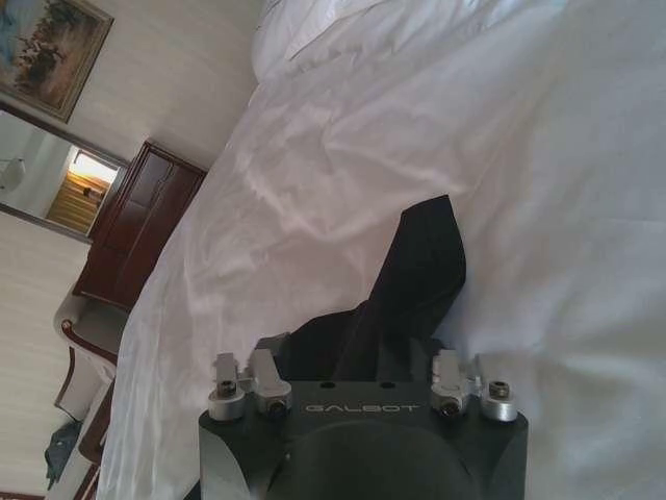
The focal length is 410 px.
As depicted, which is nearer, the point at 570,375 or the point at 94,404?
the point at 570,375

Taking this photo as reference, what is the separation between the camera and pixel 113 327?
292.4cm

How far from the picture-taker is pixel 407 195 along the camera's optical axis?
14.14 inches

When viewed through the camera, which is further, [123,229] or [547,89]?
[123,229]

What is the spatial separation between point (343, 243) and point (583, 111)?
9.42 inches

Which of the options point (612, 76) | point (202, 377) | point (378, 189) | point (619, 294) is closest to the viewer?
point (619, 294)

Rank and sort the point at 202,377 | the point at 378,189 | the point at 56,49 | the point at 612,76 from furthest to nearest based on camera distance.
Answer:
the point at 56,49 > the point at 202,377 > the point at 378,189 > the point at 612,76

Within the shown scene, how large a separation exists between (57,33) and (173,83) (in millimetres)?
753

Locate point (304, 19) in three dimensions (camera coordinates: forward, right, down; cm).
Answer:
(82.3, -4.9, -47.5)

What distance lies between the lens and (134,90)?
2951mm

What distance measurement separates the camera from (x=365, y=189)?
1.367ft

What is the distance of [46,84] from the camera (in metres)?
2.757

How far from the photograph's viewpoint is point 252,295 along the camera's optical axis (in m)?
0.551

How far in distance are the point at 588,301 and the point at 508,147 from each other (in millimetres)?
125

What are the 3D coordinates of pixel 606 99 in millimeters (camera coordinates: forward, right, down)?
(219, 150, -83)

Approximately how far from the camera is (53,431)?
3434mm

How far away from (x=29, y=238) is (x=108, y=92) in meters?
1.223

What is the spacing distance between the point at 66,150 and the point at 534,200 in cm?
340.0

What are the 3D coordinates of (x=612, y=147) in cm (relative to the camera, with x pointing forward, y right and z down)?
(20.5, 14.4, -5.4)

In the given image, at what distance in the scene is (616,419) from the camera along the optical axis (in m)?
0.165

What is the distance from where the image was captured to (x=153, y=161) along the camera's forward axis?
107.02 inches

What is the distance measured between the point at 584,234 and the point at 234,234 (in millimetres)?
607

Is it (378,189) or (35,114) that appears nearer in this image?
(378,189)
